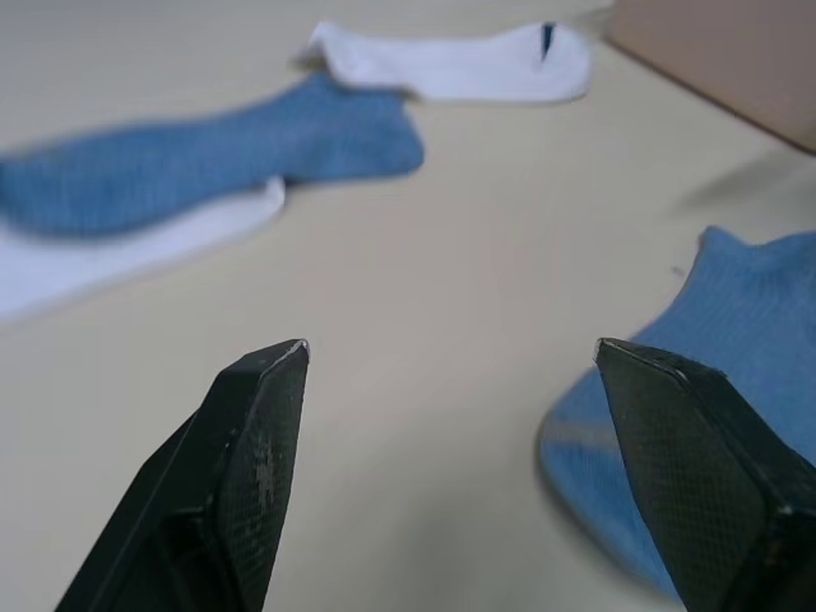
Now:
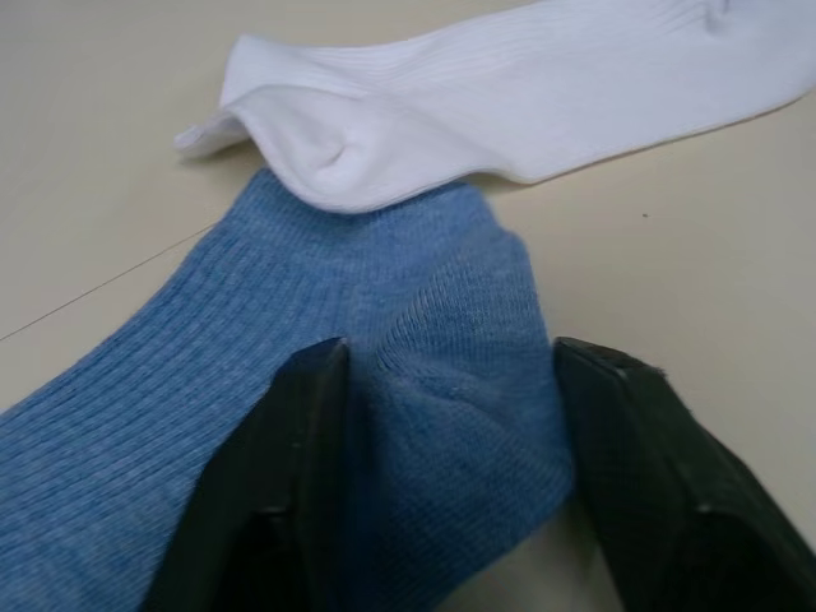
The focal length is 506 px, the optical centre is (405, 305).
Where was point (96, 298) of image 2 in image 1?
[238, 84]
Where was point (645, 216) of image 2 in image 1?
[469, 111]
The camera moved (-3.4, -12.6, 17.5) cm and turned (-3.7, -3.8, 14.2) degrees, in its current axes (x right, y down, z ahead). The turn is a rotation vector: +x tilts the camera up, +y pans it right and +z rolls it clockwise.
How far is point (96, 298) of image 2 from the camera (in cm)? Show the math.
Same point in image 1: (238, 84)
Lens distortion: small
Corrected for the turn = (238, 84) rotated by (3.7, 3.8, -14.2) degrees = (217, 94)
Disparity in y = 94 − 298 = -204 px
Pixels from centre = 94 − 305 = -211 px
Depth = (focal length × move down − pixels from centre × move ahead) ÷ disparity = (506 × (-12.6) − (-211) × 17.5) ÷ (-204) = (-6375.6 − (-3692.5)) ÷ (-204) = -2683.1 ÷ (-204) = 13.2 cm
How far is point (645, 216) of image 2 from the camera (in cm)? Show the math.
Same point in image 1: (469, 111)
Lens distortion: small
Corrected for the turn = (469, 111) rotated by (3.7, 3.8, -14.2) degrees = (450, 57)
Disparity in x = 450 − 645 = -195 px
Pixels from centre = 450 − 405 = 45 px
Depth = (focal length × move right − pixels from centre × move ahead) ÷ disparity = (506 × (-3.4) − 45 × 17.5) ÷ (-195) = (-1720.4 − 787.5) ÷ (-195) = -2507.9 ÷ (-195) = 12.9 cm
